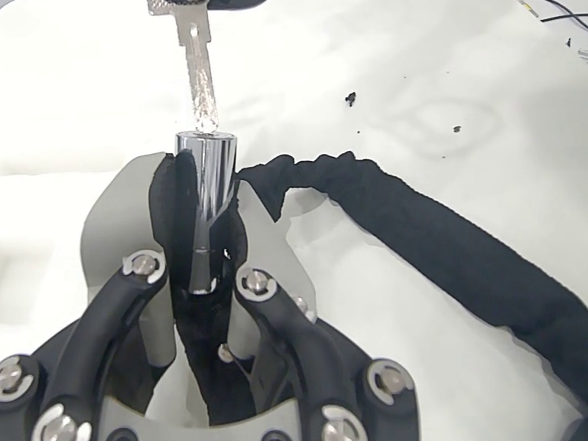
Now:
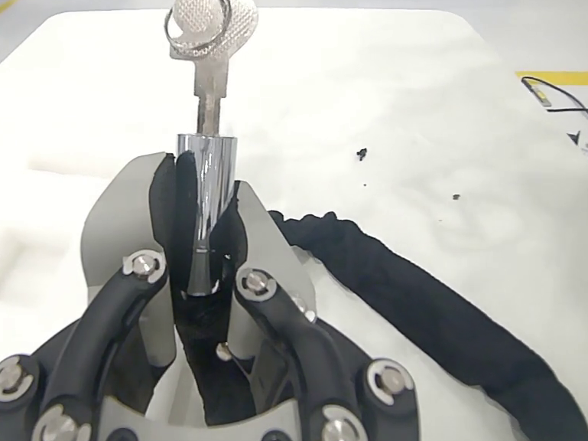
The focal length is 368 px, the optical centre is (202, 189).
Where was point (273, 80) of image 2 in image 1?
[246, 34]
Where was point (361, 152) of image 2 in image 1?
[350, 97]
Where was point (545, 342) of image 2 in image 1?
[570, 270]
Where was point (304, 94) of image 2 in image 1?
[282, 44]
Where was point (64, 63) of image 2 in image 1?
[24, 53]
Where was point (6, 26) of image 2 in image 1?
out of view
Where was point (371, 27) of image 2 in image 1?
out of view
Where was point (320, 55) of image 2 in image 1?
out of view
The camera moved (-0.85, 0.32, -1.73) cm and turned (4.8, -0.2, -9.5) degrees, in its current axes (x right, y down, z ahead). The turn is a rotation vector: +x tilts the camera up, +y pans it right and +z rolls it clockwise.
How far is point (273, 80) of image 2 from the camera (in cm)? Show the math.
In image 1: (246, 34)
Lens distortion: small
Without the rotation = (246, 34) rotated by (-4.8, 0.2, 9.5) degrees = (268, 78)
Shift in x = 268 - 273 = -5 px, too small to triangulate
Estimated depth ≈ 39.2 cm
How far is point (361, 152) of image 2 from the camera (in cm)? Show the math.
In image 1: (350, 97)
Lens distortion: small
Without the rotation = (350, 97) rotated by (-4.8, 0.2, 9.5) degrees = (360, 154)
Shift in y = 154 - 152 = 2 px, too small to triangulate
Estimated depth ≈ 30.0 cm
